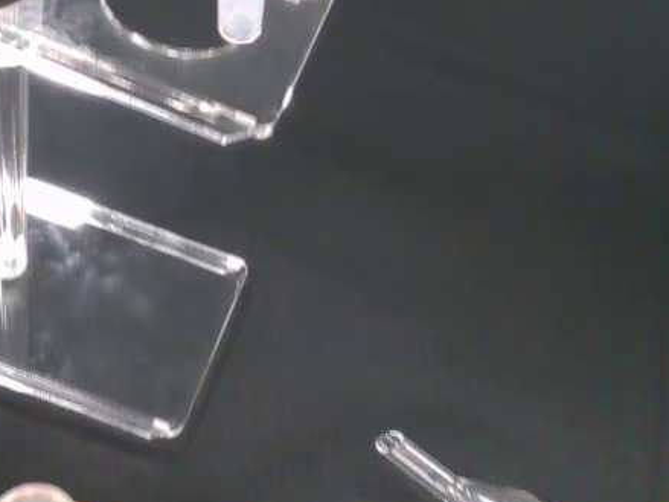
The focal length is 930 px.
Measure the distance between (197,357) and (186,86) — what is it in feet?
0.59

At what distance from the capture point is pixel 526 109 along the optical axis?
22.46 inches

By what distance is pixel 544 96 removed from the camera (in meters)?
0.58

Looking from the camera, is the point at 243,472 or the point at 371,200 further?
the point at 371,200

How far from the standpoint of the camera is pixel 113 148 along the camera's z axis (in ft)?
1.54

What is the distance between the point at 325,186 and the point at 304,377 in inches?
4.52

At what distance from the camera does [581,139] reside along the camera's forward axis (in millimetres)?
567

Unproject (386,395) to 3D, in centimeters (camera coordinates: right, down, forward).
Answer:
(2.4, 6.6, 43.0)

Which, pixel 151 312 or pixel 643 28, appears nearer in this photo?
pixel 151 312

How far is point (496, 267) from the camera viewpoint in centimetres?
49.1

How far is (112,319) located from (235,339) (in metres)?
0.06

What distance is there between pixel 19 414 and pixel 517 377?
228 millimetres

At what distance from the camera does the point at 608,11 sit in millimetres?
653

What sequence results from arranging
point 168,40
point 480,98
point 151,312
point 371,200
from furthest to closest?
1. point 480,98
2. point 371,200
3. point 151,312
4. point 168,40

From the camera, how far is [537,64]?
598 millimetres

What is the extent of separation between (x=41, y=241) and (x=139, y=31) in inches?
6.98

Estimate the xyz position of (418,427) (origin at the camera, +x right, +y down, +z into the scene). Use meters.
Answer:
(0.037, 0.079, 0.425)

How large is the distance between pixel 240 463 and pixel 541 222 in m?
0.22

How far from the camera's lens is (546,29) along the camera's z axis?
0.62 meters

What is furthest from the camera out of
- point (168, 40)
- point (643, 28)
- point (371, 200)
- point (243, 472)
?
point (643, 28)

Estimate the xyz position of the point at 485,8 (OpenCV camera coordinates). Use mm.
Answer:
(100, -162, 620)

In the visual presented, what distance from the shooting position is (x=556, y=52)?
0.61 metres

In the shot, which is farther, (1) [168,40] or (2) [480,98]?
(2) [480,98]
